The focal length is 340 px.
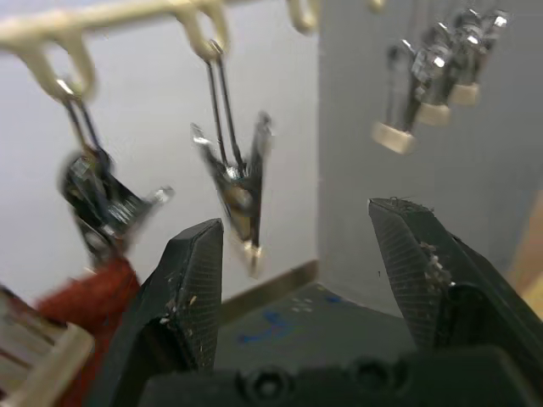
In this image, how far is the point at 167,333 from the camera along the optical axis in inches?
2.55

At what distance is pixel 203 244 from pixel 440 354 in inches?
2.34

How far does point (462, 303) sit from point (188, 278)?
0.056 metres

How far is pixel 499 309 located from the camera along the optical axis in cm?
6.1

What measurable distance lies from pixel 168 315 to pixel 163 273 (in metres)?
0.013

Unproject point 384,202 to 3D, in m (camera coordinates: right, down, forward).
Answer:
(0.034, 0.000, 0.101)

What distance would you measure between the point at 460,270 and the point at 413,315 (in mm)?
18

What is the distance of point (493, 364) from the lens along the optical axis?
0.051 metres

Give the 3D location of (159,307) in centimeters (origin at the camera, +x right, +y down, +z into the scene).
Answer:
(-2.3, 2.1, 6.6)

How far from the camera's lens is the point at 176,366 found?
6.9 centimetres

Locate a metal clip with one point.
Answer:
(236,181)

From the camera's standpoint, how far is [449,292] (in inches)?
2.53

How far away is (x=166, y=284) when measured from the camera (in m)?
0.071

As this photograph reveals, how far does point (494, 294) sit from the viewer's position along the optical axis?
6.2 cm

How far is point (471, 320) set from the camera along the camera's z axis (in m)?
0.065
